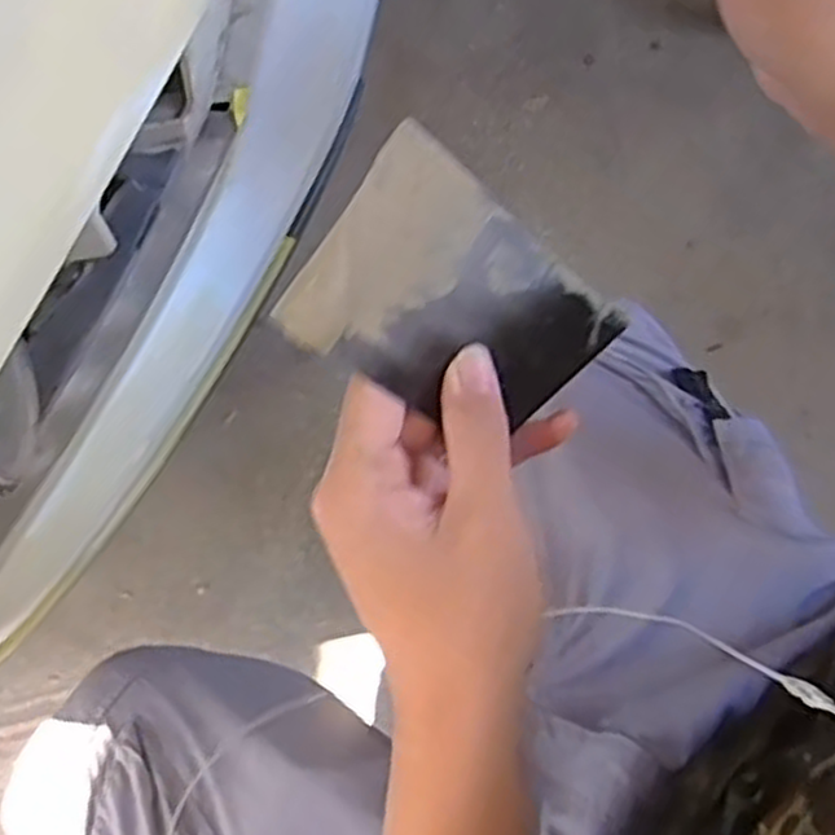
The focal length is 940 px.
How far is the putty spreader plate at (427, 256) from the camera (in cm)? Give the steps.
Edges: (337, 217), (542, 408)
Actual size ~ 9.6 cm
Apparent size = sqrt((542 - 337)**2 + (408 - 217)**2) = 280 px
Distance = focal length * actual size / apparent size = 940 * 9.6 / 280 = 32.2 cm
